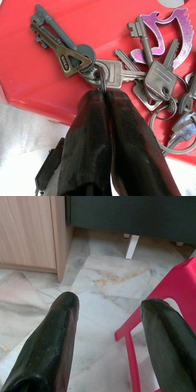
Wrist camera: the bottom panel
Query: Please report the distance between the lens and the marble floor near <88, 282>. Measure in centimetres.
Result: 85.9 centimetres
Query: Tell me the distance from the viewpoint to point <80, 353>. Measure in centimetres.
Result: 62.9 centimetres
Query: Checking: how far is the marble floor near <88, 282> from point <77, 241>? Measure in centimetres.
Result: 35.5 centimetres
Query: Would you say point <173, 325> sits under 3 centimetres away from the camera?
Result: No
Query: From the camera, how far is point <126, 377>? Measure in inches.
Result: 23.7 inches
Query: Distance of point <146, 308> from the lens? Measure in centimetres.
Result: 9.0 centimetres
